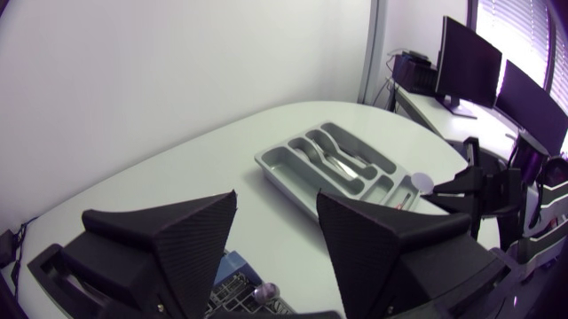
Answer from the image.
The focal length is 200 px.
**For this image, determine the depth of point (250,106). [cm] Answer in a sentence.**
Point (250,106) sits about 75.6 cm away.

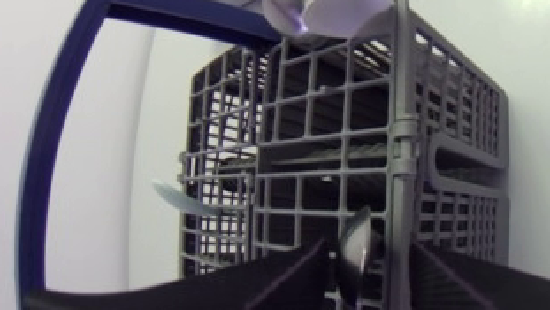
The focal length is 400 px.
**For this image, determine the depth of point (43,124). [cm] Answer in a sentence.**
Point (43,124) sits about 11.0 cm away.

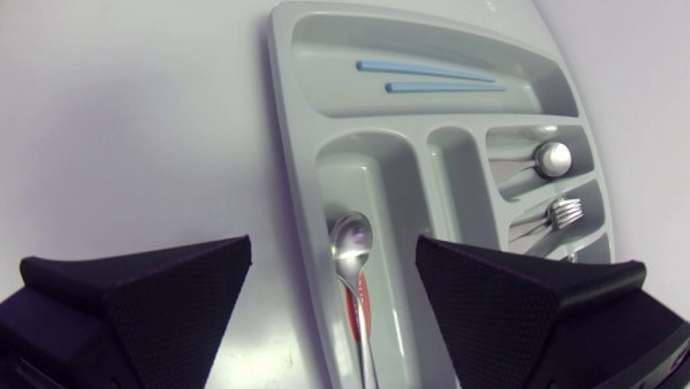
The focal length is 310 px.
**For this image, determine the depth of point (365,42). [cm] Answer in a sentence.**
Point (365,42) sits about 20.1 cm away.

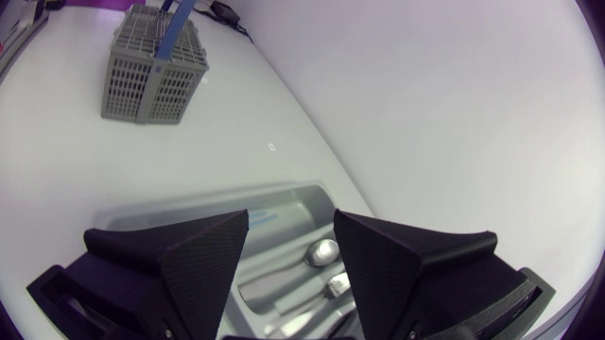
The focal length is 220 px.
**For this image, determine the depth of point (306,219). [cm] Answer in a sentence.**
Point (306,219) sits about 38.5 cm away.

